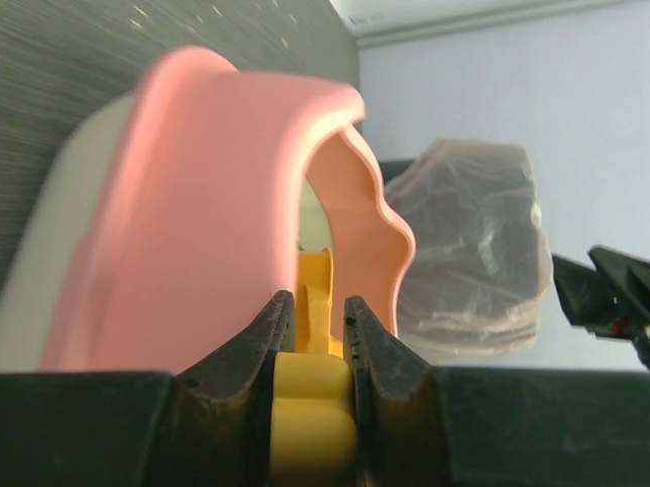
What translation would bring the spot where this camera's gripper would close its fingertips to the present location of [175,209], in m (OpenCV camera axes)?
(-0.055, -0.032, 0.020)

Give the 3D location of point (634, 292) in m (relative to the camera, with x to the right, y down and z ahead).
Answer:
(0.282, 0.045, 0.397)

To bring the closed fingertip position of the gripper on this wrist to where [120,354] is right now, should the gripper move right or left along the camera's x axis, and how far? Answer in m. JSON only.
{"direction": "left", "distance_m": 0.067}

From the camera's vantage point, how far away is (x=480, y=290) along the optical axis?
0.402 metres

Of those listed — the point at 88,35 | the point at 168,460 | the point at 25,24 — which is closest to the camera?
the point at 168,460

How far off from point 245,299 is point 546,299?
79.5 centimetres

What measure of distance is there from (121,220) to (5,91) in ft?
0.351

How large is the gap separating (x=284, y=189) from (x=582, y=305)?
1.369 ft

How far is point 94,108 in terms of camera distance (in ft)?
0.841

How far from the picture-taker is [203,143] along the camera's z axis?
182 millimetres

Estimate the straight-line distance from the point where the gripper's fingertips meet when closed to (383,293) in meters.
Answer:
0.233

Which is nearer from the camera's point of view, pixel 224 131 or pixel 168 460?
pixel 168 460

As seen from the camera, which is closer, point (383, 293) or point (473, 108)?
point (383, 293)

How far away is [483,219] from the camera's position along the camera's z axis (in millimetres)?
406

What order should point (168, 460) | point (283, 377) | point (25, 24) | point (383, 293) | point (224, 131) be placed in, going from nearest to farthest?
point (168, 460) < point (283, 377) < point (224, 131) < point (25, 24) < point (383, 293)

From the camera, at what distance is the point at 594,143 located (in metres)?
0.780

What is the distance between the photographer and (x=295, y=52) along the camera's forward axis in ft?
1.825

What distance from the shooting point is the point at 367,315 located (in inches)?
4.48

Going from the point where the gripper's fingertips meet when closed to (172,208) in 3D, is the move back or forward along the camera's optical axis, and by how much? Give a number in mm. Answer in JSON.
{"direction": "forward", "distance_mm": 21}

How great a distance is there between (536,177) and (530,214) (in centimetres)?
47.4

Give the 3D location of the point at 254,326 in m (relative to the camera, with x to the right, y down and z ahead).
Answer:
(-0.017, 0.020, 0.106)

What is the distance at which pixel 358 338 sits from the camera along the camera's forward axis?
0.325 feet

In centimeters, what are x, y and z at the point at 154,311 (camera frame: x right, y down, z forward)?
(-6.0, 2.4, 15.5)

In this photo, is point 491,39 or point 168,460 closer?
point 168,460

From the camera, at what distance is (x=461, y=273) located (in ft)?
1.343

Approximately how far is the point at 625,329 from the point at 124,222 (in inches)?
17.99

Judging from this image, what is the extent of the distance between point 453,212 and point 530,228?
6.9cm
